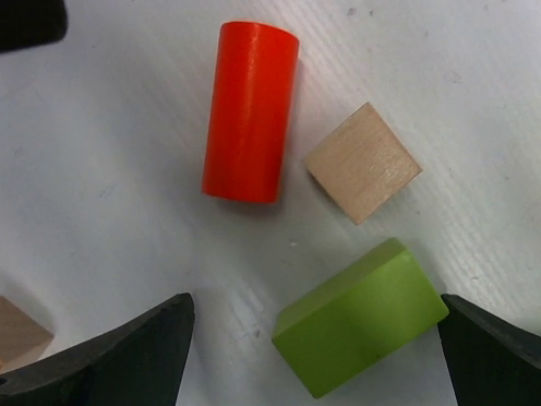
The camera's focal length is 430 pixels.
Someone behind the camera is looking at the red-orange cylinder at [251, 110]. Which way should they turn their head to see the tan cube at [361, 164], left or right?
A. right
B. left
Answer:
A. right
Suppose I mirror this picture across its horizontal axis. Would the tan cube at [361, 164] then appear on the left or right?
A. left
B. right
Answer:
B. right
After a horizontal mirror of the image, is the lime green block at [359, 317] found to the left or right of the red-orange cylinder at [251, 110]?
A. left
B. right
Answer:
A. left
